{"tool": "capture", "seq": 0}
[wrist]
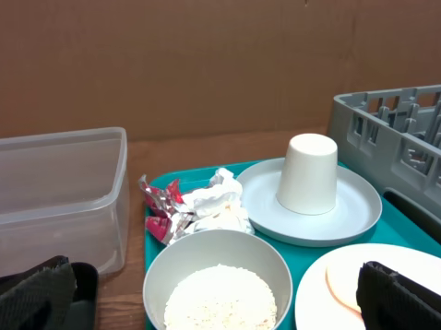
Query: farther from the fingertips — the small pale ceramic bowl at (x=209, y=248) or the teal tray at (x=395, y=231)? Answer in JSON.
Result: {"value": "teal tray"}
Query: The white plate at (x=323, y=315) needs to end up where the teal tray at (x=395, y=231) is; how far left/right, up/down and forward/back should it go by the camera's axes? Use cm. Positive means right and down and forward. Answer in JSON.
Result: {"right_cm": 12.0, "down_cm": -5.0, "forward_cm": 9.9}
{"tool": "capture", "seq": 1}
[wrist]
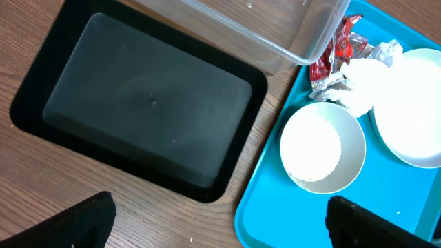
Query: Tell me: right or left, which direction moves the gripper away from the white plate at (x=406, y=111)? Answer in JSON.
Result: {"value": "left"}
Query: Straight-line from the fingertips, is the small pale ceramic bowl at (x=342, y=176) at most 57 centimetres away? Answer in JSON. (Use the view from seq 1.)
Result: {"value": true}
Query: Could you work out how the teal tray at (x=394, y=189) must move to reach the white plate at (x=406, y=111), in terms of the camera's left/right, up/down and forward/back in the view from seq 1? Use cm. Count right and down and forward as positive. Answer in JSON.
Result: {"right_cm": 2.5, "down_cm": -12.5, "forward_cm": 0.7}
